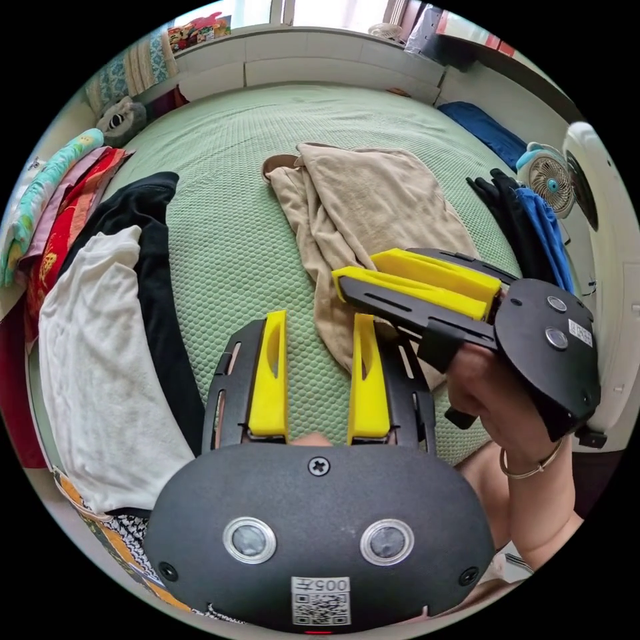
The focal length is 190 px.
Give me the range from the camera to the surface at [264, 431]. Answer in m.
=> 0.063
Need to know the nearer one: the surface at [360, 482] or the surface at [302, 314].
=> surface at [360, 482]
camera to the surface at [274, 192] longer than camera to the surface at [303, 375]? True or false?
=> true
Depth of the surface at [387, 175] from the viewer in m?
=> 0.197
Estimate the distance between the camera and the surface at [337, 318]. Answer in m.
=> 0.181
